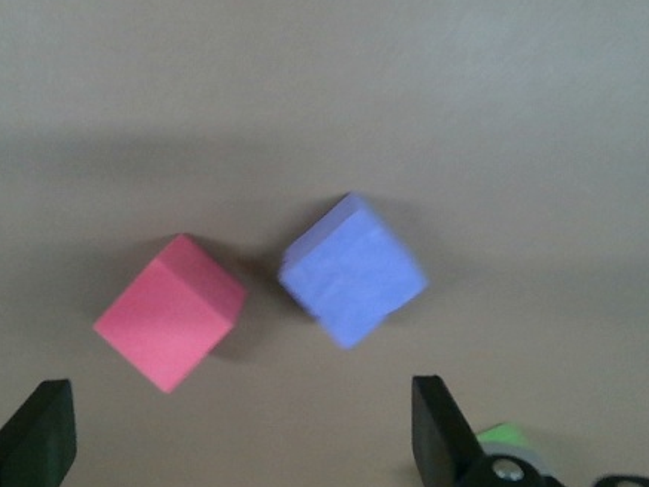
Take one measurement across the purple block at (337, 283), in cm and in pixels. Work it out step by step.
True size ≈ 6.5 cm
Edges: (306, 311), (393, 235)
Size in the image = √((393 − 306)² + (311 − 235)²) = 116 px
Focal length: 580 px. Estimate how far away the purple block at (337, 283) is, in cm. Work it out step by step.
Distance from the camera = focal length × true size / size in the image = 580 × 6.5 / 116 = 32.5 cm
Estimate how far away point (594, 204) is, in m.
0.361
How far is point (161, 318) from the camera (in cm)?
32.3
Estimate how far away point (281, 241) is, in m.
0.377
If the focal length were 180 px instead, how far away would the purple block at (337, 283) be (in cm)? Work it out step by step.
Distance from the camera = focal length × true size / size in the image = 180 × 6.5 / 116 = 10.1 cm
